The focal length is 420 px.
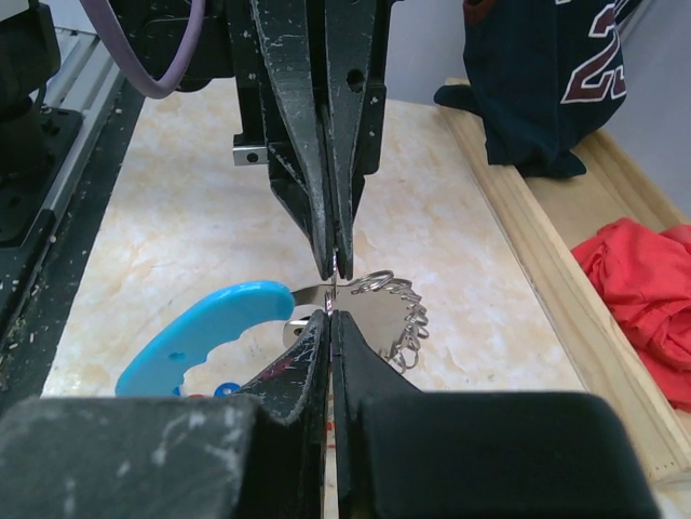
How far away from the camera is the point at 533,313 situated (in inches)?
16.76

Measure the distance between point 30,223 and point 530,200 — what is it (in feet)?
1.599

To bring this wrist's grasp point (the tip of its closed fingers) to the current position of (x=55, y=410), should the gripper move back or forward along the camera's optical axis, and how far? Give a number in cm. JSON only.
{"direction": "back", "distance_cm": 11.6}

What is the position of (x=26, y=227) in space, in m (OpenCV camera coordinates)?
(-0.268, -0.030, 0.351)

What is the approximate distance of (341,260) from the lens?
17.3 centimetres

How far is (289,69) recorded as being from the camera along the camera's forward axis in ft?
0.553

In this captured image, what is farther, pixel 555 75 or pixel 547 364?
pixel 555 75

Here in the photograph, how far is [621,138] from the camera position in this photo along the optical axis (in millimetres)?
662

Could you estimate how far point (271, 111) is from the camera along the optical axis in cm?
19.7

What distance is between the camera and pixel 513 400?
0.113 ft

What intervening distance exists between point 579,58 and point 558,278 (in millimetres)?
275

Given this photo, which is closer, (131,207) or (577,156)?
(131,207)

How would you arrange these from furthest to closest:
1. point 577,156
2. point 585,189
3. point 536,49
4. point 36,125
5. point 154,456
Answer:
point 577,156
point 585,189
point 536,49
point 36,125
point 154,456

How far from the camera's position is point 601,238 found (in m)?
0.451

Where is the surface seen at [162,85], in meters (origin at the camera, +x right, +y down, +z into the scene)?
(-0.070, -0.067, 0.159)

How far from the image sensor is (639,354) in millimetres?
383

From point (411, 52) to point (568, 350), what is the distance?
1.658 feet

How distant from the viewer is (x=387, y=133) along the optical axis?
599mm

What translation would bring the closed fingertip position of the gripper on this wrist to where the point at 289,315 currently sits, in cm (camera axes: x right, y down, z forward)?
(-2.0, 0.2, 3.0)

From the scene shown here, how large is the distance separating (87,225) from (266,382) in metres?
0.387

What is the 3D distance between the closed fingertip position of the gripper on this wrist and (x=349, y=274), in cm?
3.1

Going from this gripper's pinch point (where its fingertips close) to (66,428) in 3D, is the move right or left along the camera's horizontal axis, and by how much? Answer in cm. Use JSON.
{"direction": "left", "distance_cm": 1.8}

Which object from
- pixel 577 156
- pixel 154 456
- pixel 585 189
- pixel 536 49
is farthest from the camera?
pixel 577 156

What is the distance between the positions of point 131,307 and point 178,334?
0.623 feet

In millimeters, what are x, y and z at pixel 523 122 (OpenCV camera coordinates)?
(203, -160, 481)

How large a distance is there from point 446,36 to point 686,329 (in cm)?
51.9

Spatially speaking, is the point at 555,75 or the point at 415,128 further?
the point at 415,128
